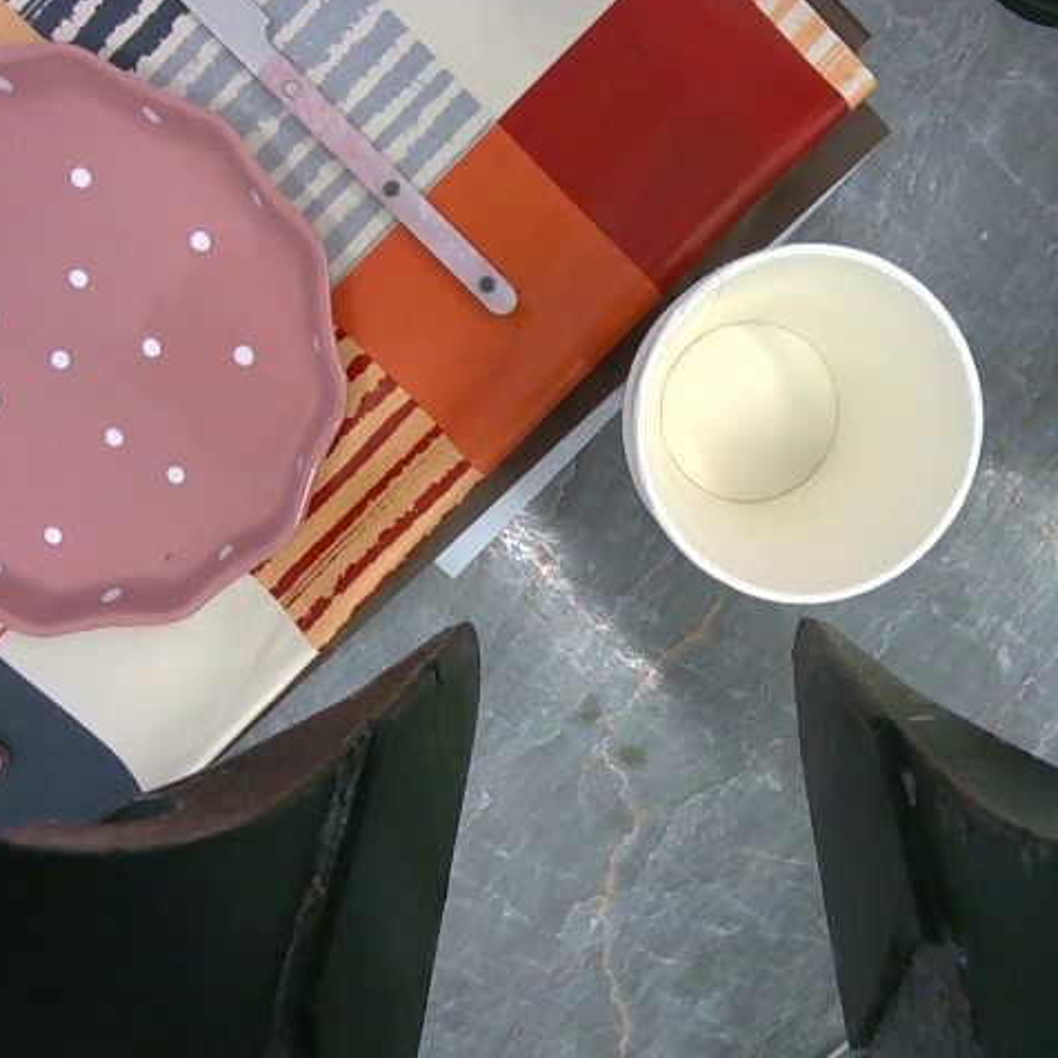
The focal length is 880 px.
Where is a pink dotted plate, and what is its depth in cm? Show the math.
Position in the image: (134, 381)
Endpoints: (133, 78), (133, 623)
Size in pixels = 623 - 78 = 545 px
Physical size ≈ 18.4 cm
Depth = focal length * physical size / size in pixels = 880 * 18.4 / 545 = 29.7 cm
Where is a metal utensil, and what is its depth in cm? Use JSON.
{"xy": [238, 25], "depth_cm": 29.7}
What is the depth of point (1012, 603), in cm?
34.9
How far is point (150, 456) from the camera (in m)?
0.313
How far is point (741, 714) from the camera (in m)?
0.351
